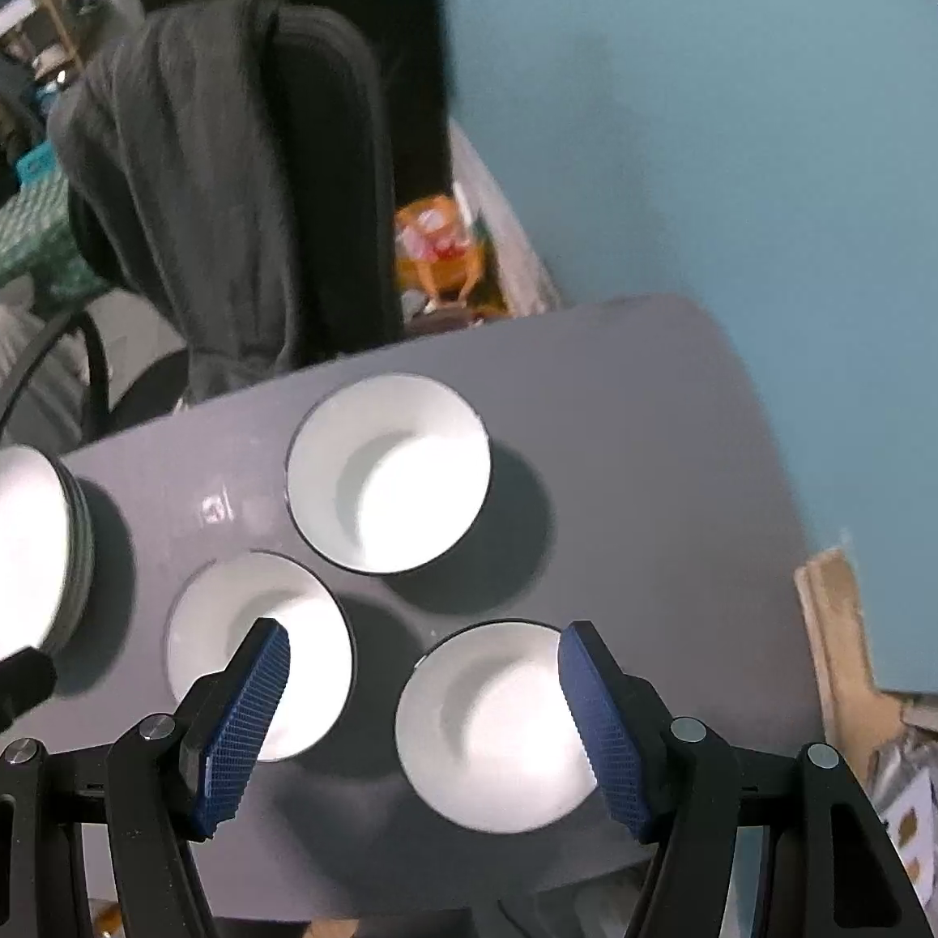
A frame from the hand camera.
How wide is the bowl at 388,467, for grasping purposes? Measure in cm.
10.6 centimetres wide.
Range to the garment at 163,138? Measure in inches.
Looks like 11.3 inches.
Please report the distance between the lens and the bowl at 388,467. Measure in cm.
Maybe 29.3 centimetres.
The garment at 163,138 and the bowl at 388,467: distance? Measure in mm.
My estimate is 345 millimetres.
